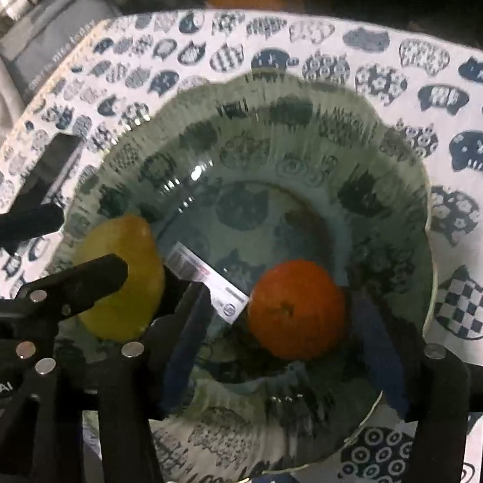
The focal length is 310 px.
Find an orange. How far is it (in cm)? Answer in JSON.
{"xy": [297, 306], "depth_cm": 12.7}
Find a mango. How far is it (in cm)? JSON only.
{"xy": [123, 315], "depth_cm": 15.3}
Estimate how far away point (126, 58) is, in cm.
33.5
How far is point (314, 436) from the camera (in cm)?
12.6
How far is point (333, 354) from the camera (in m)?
0.15
